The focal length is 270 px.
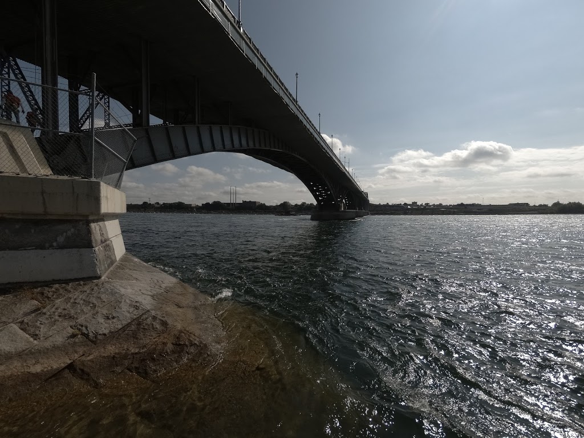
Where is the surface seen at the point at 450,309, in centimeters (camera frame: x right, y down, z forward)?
(458, 262, 773)

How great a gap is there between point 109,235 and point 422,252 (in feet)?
61.0

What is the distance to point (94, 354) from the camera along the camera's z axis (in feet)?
12.9

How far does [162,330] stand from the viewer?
472cm

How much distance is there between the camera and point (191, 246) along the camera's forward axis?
2072 cm

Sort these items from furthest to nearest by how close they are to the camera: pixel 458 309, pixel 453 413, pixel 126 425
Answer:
pixel 458 309
pixel 453 413
pixel 126 425

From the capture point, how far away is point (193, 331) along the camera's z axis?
16.8ft

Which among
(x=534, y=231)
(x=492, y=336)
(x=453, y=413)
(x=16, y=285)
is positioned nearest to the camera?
(x=453, y=413)

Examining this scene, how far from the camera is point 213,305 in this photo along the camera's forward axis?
7230 millimetres

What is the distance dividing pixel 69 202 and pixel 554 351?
992 centimetres

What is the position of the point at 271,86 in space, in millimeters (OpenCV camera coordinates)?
(-1395, -9100, 18500)

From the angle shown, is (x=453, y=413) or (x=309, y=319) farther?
(x=309, y=319)

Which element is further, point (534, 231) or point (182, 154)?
point (534, 231)

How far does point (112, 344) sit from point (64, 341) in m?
0.62

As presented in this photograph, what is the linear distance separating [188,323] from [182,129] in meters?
13.3

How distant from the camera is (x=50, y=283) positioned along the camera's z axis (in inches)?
195

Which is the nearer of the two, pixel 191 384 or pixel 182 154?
pixel 191 384

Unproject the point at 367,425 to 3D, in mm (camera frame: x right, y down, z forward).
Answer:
(958, 2615, 3404)

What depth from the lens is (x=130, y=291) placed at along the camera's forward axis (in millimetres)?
5473

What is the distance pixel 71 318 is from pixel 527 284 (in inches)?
574

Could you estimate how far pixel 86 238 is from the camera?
5.29 metres

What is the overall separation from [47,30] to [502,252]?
27964 millimetres

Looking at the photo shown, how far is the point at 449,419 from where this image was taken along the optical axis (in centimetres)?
356
